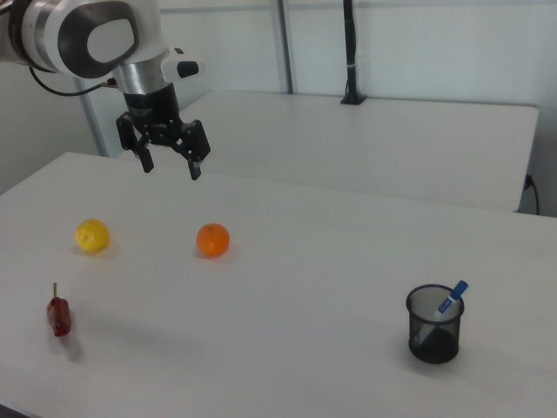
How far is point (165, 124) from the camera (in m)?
0.817
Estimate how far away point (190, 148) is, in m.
0.858
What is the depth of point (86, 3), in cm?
63.7
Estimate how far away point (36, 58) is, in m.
0.668
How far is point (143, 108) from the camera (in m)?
0.779
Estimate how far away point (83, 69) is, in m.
0.649
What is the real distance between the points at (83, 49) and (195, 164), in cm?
27.1
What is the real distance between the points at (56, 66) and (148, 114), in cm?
15.8
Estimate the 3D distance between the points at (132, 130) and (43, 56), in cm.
23.4
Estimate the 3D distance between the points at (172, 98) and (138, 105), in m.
0.053
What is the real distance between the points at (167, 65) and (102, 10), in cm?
12.8
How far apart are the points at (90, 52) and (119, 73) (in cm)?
10.3
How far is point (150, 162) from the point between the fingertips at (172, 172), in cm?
4.6
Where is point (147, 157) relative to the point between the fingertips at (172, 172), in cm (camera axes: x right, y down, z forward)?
-4.3, -2.7, 0.0
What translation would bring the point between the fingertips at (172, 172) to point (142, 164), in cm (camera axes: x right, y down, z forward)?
-5.1, -1.5, -0.3
